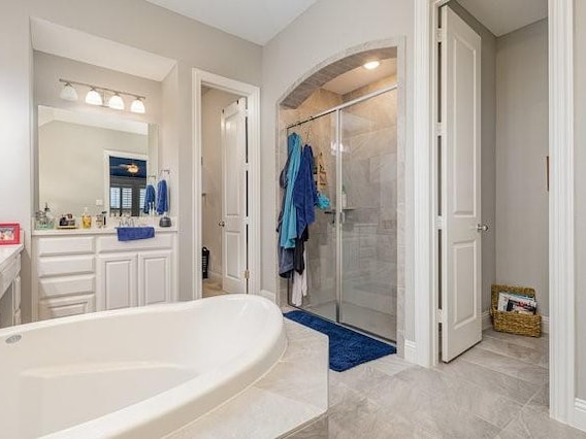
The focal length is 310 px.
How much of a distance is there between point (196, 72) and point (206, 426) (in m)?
3.01

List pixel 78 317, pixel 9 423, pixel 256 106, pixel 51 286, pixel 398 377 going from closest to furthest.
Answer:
1. pixel 9 423
2. pixel 78 317
3. pixel 398 377
4. pixel 51 286
5. pixel 256 106

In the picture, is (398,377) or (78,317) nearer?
(78,317)

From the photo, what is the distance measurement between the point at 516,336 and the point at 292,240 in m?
1.99

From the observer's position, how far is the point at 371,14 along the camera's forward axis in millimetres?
2255

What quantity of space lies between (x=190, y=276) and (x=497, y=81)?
3363 millimetres

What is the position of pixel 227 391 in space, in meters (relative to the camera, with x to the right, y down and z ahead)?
(-0.18, 0.46, 0.82)

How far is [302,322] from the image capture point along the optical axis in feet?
9.22

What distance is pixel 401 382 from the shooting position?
1795 mm

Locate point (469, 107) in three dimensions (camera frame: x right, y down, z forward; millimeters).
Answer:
(1280, -810, 2278)

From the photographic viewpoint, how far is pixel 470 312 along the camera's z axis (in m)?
2.30

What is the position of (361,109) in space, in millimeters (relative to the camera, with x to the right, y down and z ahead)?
(672, -1079, 3066)

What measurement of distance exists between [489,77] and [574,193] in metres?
1.83

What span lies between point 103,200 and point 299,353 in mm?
2769

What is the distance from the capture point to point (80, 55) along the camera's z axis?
2.78 meters

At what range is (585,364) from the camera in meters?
1.42

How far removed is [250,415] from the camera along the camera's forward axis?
776mm

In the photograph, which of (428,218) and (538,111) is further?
(538,111)

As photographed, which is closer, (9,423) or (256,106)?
(9,423)

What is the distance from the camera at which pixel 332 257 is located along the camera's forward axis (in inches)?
126

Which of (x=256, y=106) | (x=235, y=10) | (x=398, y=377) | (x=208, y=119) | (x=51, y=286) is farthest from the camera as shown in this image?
(x=208, y=119)

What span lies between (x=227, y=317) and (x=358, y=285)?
180 cm

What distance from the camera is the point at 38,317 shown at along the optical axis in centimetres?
227
